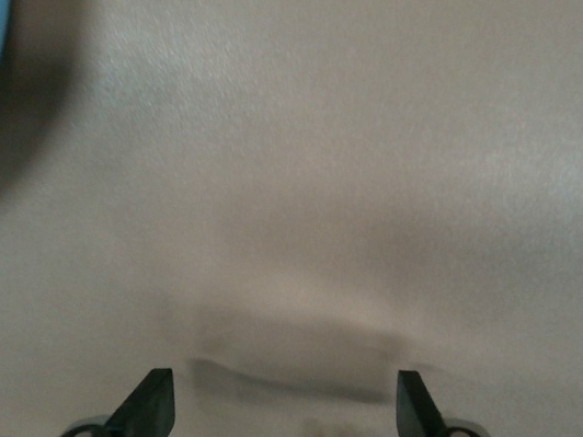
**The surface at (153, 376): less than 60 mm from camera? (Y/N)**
N

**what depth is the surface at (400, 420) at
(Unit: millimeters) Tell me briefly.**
The camera sees the surface at (400, 420) at a depth of 140 mm.

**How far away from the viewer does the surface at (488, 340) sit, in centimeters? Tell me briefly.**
The distance from the camera to the surface at (488, 340) is 14.5 cm.

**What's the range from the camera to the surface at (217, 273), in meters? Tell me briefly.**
The range from the camera to the surface at (217, 273) is 0.152 m.

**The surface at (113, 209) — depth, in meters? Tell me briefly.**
The depth of the surface at (113, 209) is 0.152 m.

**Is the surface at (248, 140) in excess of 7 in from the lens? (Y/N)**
N

